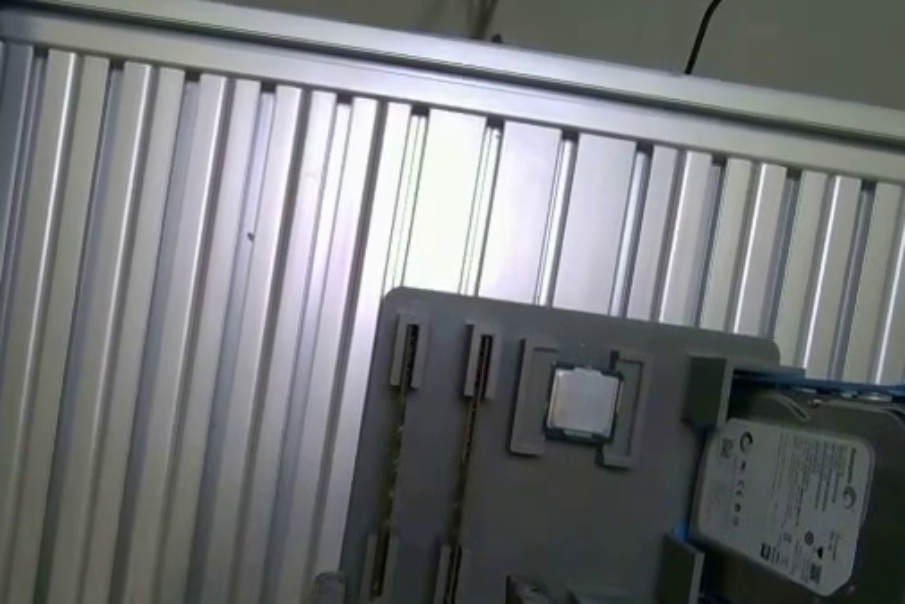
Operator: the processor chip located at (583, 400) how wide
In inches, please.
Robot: 1.4 inches
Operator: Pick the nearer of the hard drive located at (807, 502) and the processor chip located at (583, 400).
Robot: the hard drive
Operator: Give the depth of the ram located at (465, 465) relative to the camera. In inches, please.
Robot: 14.2 inches
